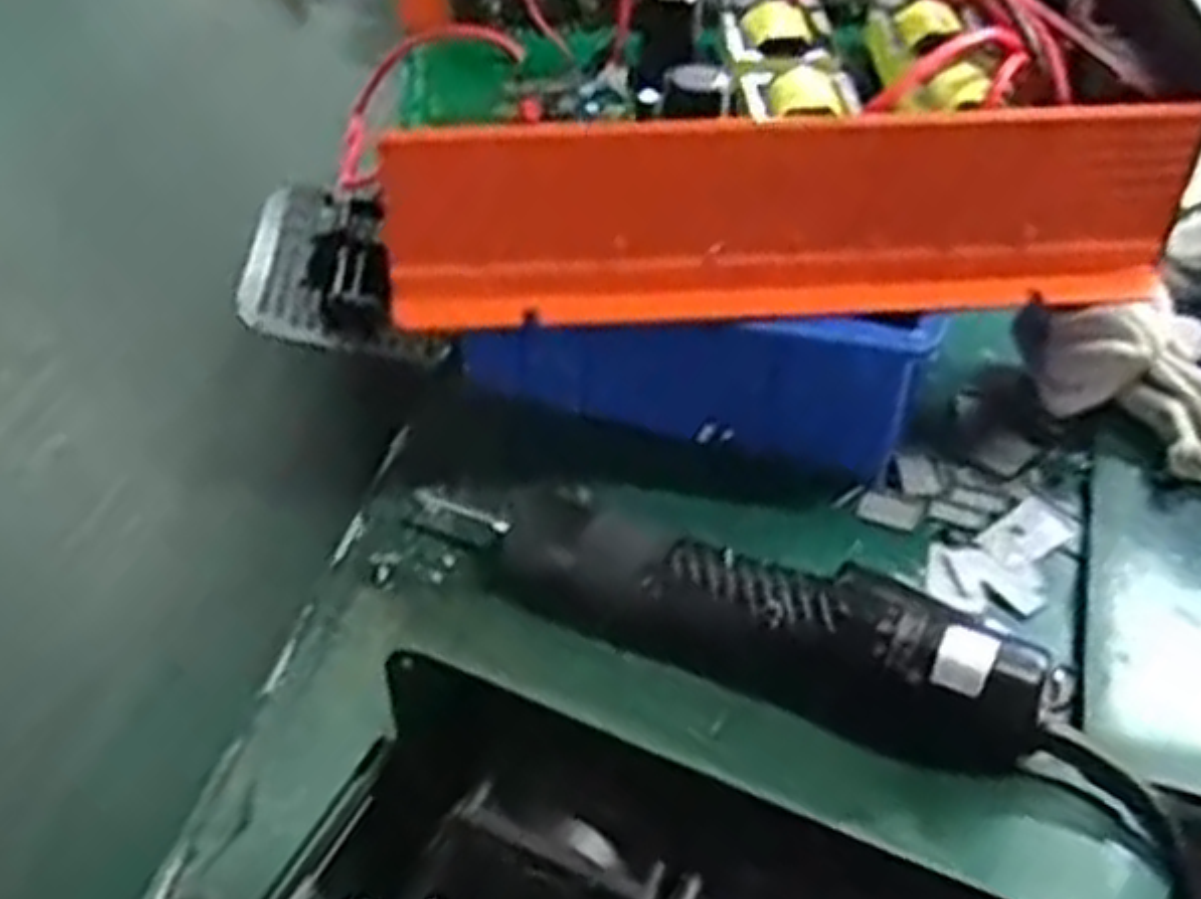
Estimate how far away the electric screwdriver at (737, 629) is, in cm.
49.7
